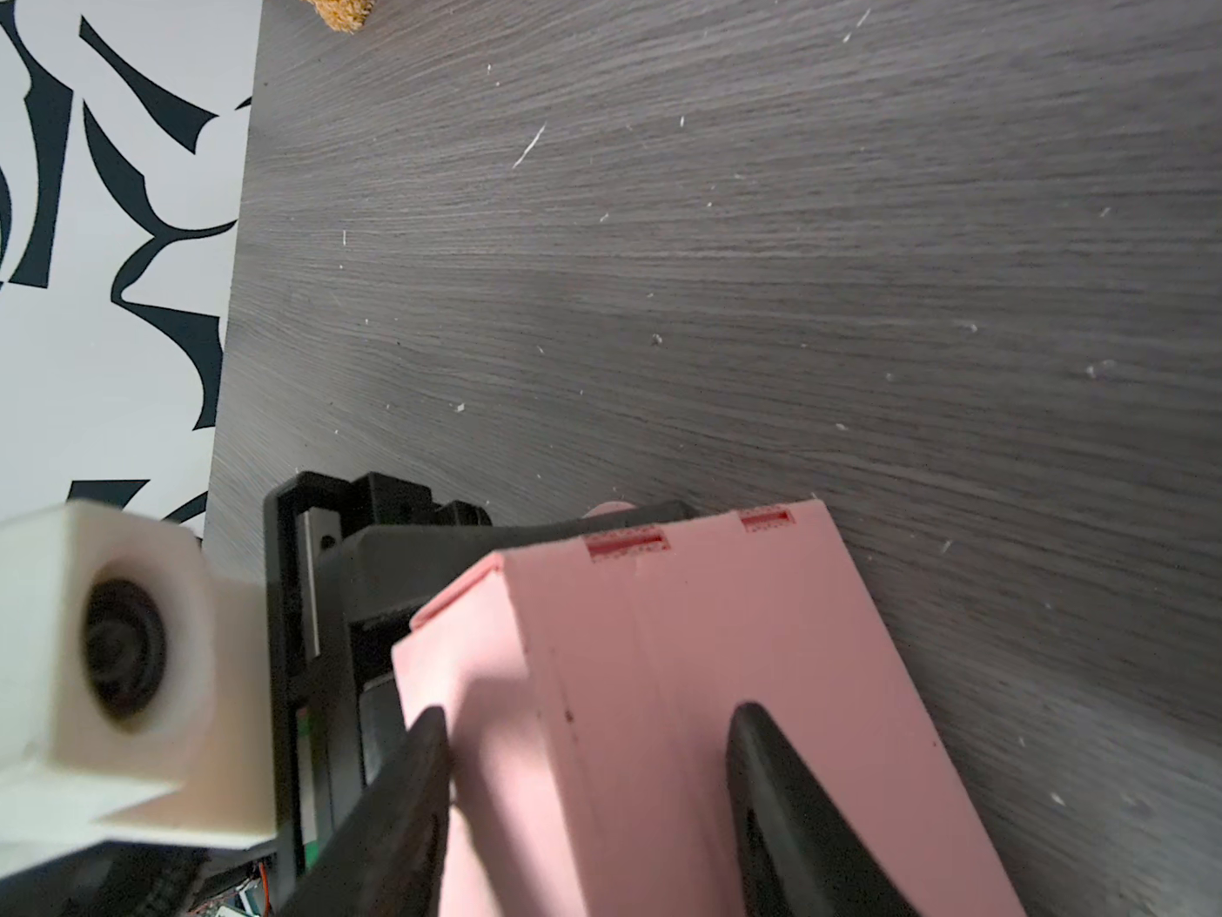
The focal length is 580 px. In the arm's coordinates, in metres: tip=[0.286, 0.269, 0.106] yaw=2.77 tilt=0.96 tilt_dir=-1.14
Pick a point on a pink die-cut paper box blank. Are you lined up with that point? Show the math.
Pink die-cut paper box blank: pixel (700, 640)
Spot straight below the gripper: (587, 734)
Error right in the picture ~ 0.009 m
Error up in the picture ~ 0.012 m
Picture right, in the arm's axes = (cos(yaw), sin(yaw)) = (cos(2.77), sin(2.77)) = (-0.932, 0.363)
Picture up, in the arm's axes = (-sin(yaw), cos(yaw)) = (-0.363, -0.932)
Move = error right * picture right + error up * picture up = 0.009 * (-0.932, 0.363) + 0.012 * (-0.363, -0.932) = (-0.013, -0.008) m
Target = tip + move = (0.286, 0.269) + (-0.013, -0.008) = (0.273, 0.261) m
Length of the move = sqrt((-0.013)**2 + (-0.008)**2) = 0.015 m
Lined up (within 0.02 m)? 0.015 < 0.02, so yes
